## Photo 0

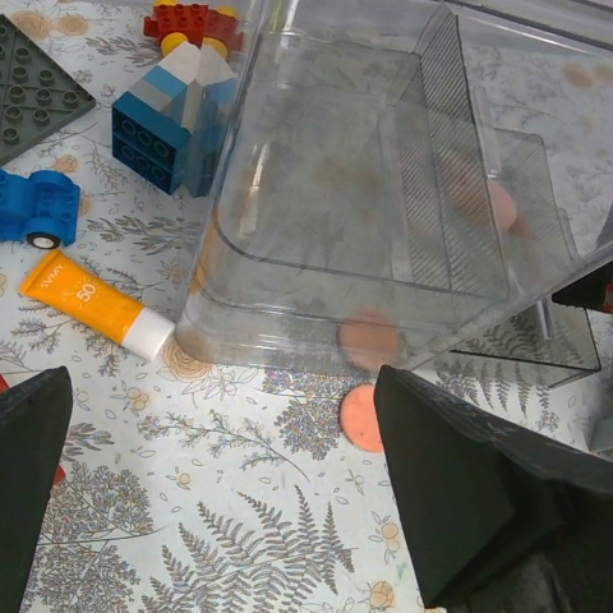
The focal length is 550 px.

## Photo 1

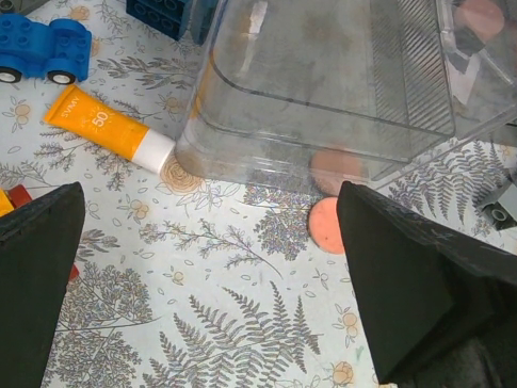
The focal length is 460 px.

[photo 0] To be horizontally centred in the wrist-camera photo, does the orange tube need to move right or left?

Right

